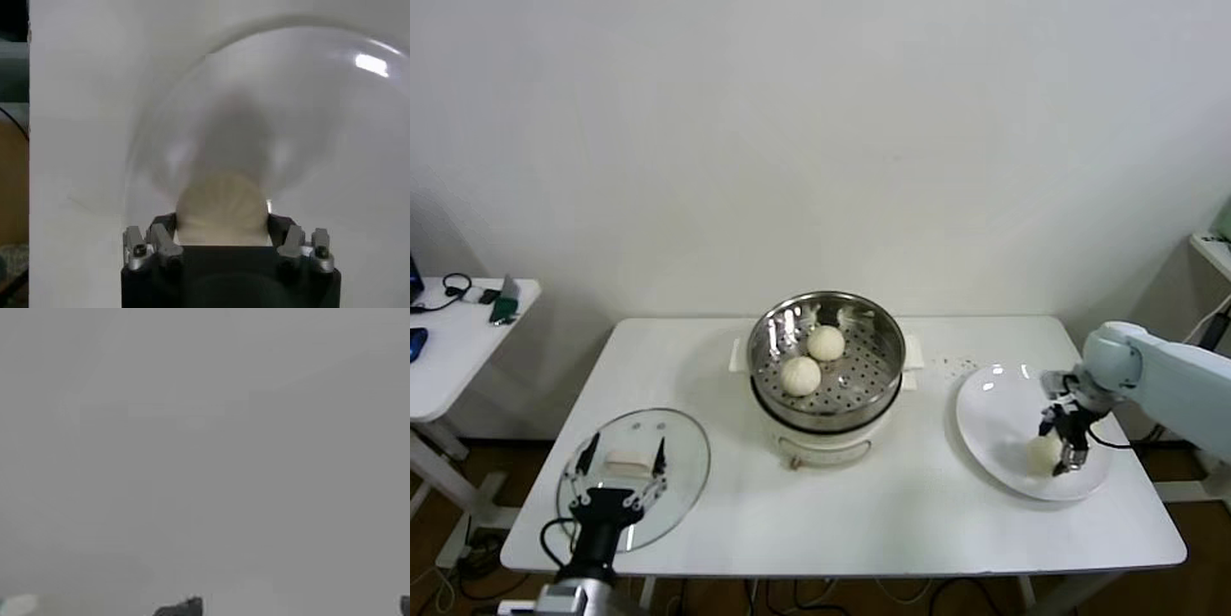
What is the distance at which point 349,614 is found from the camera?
27.03 inches

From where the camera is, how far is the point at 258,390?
2.311ft

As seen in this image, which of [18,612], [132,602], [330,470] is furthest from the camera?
[132,602]

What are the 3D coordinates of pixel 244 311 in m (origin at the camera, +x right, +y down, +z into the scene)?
(0.058, -0.209, 0.706)

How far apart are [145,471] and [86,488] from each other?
9.3 cm

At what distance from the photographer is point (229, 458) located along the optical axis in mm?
716

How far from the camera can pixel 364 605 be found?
682 millimetres

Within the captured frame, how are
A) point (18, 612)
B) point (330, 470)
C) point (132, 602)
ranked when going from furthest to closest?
point (132, 602) > point (330, 470) > point (18, 612)

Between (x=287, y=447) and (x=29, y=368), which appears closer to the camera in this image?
(x=287, y=447)

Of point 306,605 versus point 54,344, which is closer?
point 306,605

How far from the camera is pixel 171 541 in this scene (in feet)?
2.42

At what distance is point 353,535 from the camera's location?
68.2 cm

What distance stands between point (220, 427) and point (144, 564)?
0.23m

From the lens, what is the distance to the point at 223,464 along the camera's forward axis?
2.354 ft

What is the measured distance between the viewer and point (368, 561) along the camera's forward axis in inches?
26.71

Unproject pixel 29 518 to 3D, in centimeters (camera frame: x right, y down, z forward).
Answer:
(-25.9, 8.6, 78.2)

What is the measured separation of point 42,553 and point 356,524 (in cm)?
46.9

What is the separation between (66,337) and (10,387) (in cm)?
11.2

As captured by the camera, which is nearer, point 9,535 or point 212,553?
point 212,553

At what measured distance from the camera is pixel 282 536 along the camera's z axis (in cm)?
70.3

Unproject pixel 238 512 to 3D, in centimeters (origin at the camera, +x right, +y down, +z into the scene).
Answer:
(5.1, 7.3, 71.5)

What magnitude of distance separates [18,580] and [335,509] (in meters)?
0.49

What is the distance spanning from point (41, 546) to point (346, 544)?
0.45 meters
